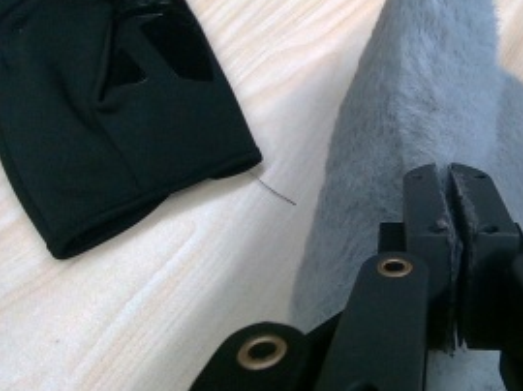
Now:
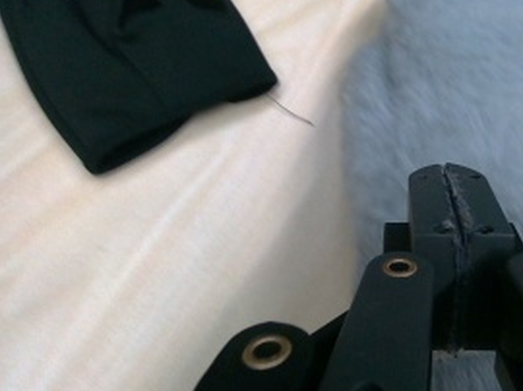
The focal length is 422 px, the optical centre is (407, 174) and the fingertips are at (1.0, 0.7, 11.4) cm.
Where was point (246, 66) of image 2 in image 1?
[230, 139]
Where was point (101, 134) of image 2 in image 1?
[69, 216]
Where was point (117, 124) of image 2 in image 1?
[86, 206]
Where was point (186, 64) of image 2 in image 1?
[166, 140]
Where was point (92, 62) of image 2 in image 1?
[67, 136]
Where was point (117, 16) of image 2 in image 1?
[98, 86]
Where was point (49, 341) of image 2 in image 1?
out of view
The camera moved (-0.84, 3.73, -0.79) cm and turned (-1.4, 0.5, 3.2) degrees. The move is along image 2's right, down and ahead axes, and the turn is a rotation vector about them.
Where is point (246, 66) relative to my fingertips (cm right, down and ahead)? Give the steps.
Match in image 1: (230, 139)
Lens distortion: small
With the camera's turn undone = (230, 139) rotated by (1.4, -0.5, -3.2) degrees = (223, 139)
Disparity in y = 139 - 66 = 73 px
Pixels from centre = 139 - 174 = -35 px
Depth = (focal length * move down - pixels from centre * move ahead) / disparity = (422 * 3.73 - (-35) * (-0.79)) / 73 = (1574.06 - 27.65) / 73 = 1546.41 / 73 = 21.2 cm
Right of the camera = (x - centre x) * depth / focal length = (246 - 407) * 21.2 / 422 = -8.1 cm
Down from the camera = (y - centre y) * depth / focal length = (66 - 174) * 21.2 / 422 = -5.4 cm
Offset = (right, down, depth) - fingertips = (-8.1, -5.4, 21.2) - (1.0, 0.7, 11.4) = (-9.1, -6.1, 9.8) cm
Would closing now pinch that exact spot? no
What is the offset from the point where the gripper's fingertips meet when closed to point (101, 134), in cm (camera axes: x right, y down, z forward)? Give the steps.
Match in image 1: (69, 216)
Lens distortion: small
With the camera's turn undone = (69, 216) rotated by (1.4, -0.5, -3.2) degrees = (66, 225)
Disparity in y = 225 - 134 = 91 px
Pixels from centre = 225 - 174 = 51 px
Depth = (focal length * move down - pixels from centre * move ahead) / disparity = (422 * 3.73 - 51 * (-0.79)) / 91 = (1574.06 - (-40.29)) / 91 = 1614.35 / 91 = 17.7 cm
Right of the camera ≈ -13.0 cm
Down from the camera ≈ -1.7 cm
Offset = (right, down, depth) - fingertips = (-13.0, -1.7, 17.7) - (1.0, 0.7, 11.4) = (-14.0, -2.4, 6.3) cm
Would closing now pinch that exact spot? no
